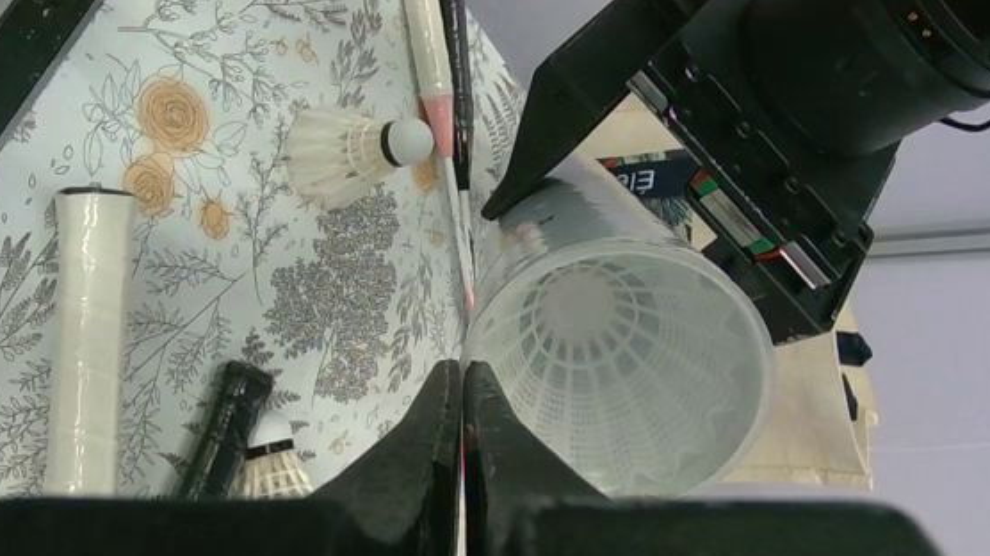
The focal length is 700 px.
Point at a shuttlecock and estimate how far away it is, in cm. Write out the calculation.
Pixel: (342, 152)
Edges: (352, 202), (364, 114)
Apparent size = sqrt((364 - 352)^2 + (202 - 114)^2) = 89 px
True size: about 5.5 cm
Depth = focal length * true size / apparent size = 700 * 5.5 / 89 = 43.3 cm
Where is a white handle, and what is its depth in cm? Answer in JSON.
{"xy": [97, 218], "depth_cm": 27.8}
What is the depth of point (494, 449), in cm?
9.3
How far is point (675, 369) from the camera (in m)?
0.17
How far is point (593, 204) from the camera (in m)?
0.19
